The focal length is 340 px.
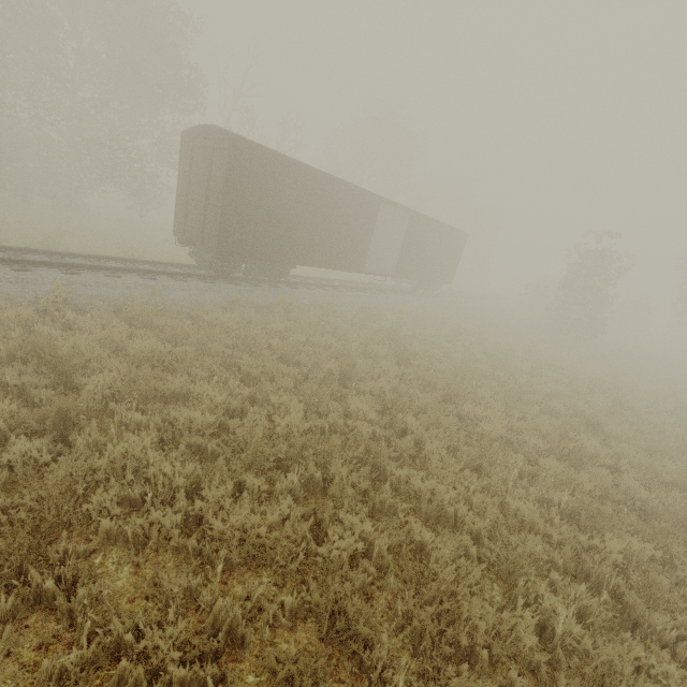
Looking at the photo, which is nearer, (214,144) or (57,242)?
(214,144)

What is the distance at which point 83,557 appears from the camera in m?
3.33

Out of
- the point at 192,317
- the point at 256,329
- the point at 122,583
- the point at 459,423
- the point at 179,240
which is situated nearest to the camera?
the point at 122,583

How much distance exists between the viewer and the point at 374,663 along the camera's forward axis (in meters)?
2.88

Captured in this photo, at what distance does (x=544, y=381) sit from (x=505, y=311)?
18.9m

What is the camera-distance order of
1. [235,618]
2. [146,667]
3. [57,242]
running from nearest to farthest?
1. [146,667]
2. [235,618]
3. [57,242]

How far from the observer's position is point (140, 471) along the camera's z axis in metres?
4.06

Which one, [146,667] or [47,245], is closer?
[146,667]

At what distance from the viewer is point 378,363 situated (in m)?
9.83

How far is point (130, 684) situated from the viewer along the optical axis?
2.42m

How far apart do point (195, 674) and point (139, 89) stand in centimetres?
2910

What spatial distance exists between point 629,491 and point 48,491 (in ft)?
28.5

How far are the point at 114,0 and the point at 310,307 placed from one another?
74.4 ft

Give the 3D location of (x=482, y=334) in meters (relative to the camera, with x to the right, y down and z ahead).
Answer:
(7.17, -0.47, 17.72)

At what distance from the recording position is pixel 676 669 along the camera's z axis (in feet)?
10.8

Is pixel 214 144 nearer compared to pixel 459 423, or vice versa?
pixel 459 423

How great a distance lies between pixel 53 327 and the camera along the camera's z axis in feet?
21.5

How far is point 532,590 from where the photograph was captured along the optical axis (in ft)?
12.4

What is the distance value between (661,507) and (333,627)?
6.03 metres

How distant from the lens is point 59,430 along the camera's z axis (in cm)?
450

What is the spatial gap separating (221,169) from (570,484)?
1221 centimetres
